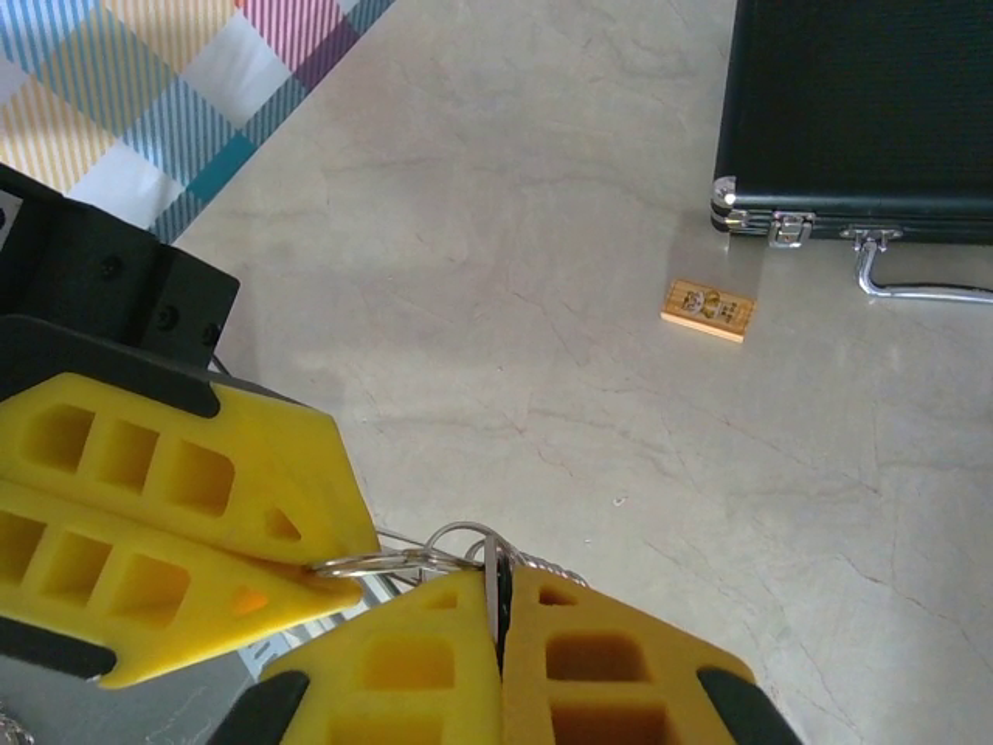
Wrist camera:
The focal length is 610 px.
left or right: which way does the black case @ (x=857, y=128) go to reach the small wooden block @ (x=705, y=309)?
Left
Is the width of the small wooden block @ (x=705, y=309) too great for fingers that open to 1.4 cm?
Yes
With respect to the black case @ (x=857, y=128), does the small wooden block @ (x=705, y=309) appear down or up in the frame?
Down
